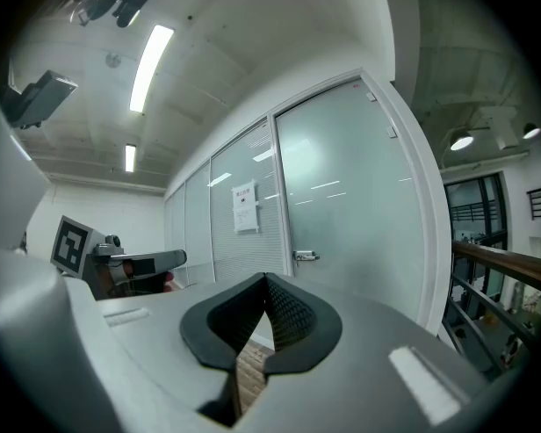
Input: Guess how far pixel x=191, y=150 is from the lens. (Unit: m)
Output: Roughly 2.147m
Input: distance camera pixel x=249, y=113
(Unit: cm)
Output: Roughly 116.8cm
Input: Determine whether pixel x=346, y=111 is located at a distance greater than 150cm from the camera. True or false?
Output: False
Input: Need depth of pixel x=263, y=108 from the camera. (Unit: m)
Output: Roughly 1.056m
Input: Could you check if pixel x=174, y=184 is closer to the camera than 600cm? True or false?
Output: True
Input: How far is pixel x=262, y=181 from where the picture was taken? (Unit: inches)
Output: Roughly 42.3in
